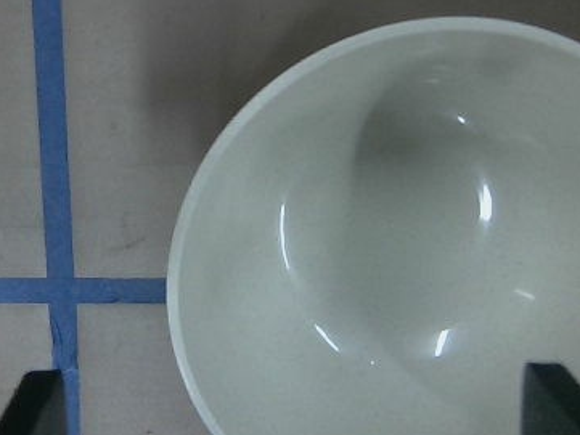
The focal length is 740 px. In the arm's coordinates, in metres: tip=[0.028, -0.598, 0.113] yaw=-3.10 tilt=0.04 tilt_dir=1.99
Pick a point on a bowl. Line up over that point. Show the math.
Bowl: at (453, 201)
Spot straight below the gripper: (263, 233)
Offset right in the image ≈ 0.069 m
Offset up in the image ≈ 0.009 m
Image right, in the arm's axes = (cos(yaw), sin(yaw)) = (cos(-3.10), sin(-3.10)) = (-0.999, -0.042)
Image up, in the arm's axes = (-sin(yaw), cos(yaw)) = (0.042, -0.999)
Move = offset right * image right + offset up * image up = 0.069 * (-0.999, -0.042) + 0.009 * (0.042, -0.999) = (-0.069, -0.012) m
New position = tip + move = (0.028, -0.598) + (-0.069, -0.012) = (-0.041, -0.610) m
Length of the move = sqrt((-0.069)^2 + (-0.012)^2) = 0.070 m
Lined up before moving (within 0.02 m)? 0.070 >= 0.02, so no
